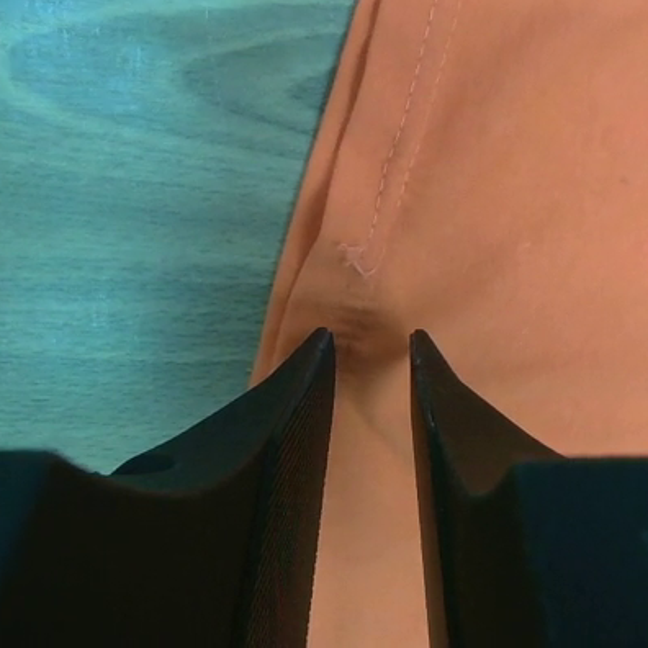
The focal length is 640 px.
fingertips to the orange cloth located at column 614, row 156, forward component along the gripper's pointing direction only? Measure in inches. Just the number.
1.6
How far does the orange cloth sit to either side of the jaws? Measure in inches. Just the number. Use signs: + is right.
2.4
